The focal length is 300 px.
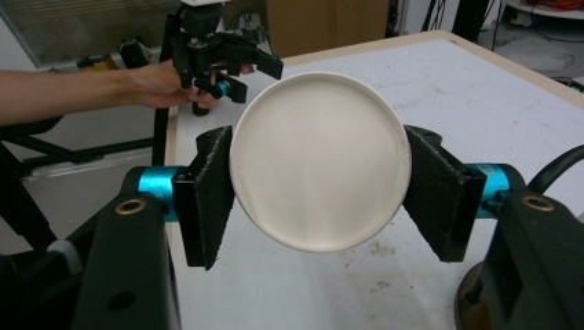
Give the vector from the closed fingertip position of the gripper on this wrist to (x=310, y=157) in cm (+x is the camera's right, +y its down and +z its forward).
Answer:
(-0.3, -1.1, -1.6)

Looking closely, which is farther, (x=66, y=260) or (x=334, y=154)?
(x=334, y=154)

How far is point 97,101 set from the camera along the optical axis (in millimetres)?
387

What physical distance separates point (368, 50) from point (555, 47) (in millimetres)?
2263

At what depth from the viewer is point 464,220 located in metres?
0.076

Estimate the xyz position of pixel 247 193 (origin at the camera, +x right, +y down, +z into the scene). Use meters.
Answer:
(-0.014, 0.009, 0.097)

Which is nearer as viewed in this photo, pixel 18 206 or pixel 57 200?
pixel 18 206

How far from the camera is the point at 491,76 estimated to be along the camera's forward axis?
0.449 m

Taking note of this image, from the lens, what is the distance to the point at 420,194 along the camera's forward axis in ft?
0.300

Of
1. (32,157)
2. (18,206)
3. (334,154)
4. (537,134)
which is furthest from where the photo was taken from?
(32,157)

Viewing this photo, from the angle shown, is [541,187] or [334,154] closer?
[334,154]

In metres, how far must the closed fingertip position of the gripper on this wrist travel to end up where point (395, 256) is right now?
0.168

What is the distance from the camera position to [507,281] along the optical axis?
0.226 ft

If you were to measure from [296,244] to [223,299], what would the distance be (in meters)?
0.166

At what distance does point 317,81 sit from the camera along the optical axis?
0.096 meters

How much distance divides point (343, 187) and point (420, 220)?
25 millimetres

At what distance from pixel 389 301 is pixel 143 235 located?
206 millimetres

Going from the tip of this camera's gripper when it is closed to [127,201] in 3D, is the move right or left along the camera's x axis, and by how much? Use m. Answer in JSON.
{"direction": "left", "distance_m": 0.049}

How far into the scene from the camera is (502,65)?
51.1 cm

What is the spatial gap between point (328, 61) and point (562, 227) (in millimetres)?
519

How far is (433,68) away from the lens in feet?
1.597

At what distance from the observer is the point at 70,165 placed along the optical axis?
1445 millimetres

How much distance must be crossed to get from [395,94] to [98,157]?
59.47 inches

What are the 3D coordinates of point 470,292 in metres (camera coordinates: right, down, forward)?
(0.121, 0.085, 0.199)

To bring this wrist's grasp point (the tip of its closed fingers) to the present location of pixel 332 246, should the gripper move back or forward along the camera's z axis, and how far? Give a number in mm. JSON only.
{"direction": "back", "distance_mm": 17}

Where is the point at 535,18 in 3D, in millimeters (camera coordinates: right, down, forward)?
(1882, -1135, 2289)

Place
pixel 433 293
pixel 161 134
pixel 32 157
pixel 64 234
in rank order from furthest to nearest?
pixel 32 157 → pixel 64 234 → pixel 161 134 → pixel 433 293
